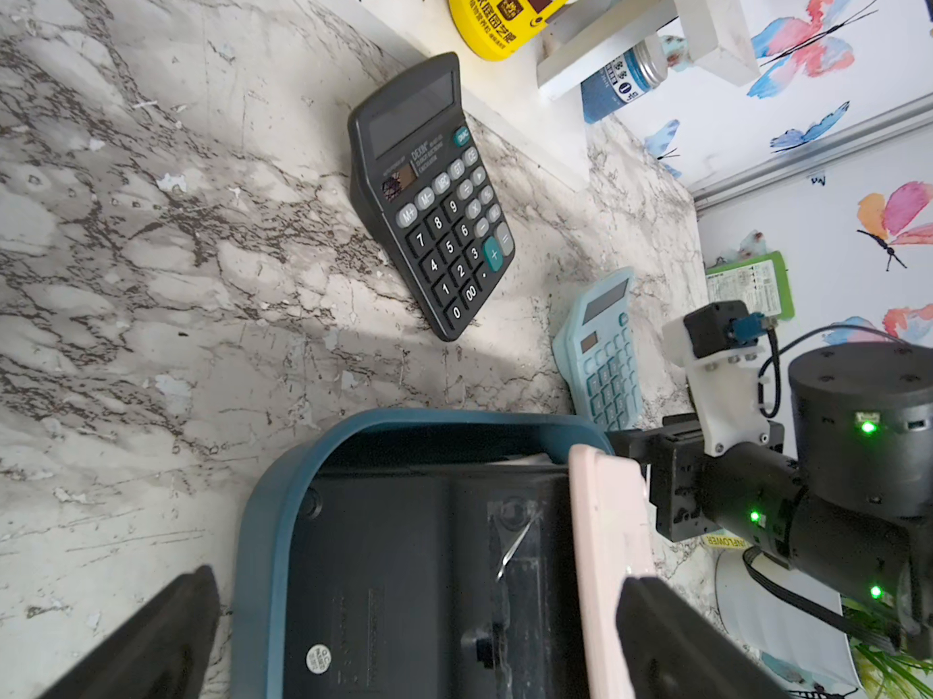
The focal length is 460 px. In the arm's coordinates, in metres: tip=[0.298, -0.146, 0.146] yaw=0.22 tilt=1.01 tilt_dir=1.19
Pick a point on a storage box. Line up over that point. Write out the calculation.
Storage box: at (252, 559)
Going straight down, the gripper lands at: (268, 560)
Error right in the picture ≈ 0.008 m (measured in the arm's xy plane; from this camera angle, the point appears left of the landing spot)
Error up in the picture ≈ -0.003 m
Picture right, in the arm's axes = (cos(yaw), sin(yaw)) = (cos(0.22), sin(0.22)) = (0.976, 0.218)
Picture up, in the arm's axes = (-sin(yaw), cos(yaw)) = (-0.218, 0.976)
Move = error right · picture right + error up · picture up = 0.008 · (0.976, 0.218) + (-0.003) · (-0.218, 0.976) = (0.008, -0.001) m
Goal = tip + move = (0.298, -0.146) + (0.008, -0.001) = (0.306, -0.147) m
Length of the move = √(0.008² + (-0.001)²) = 0.008 m
Already lined up (within 0.02 m)? 0.008 < 0.02, so yes
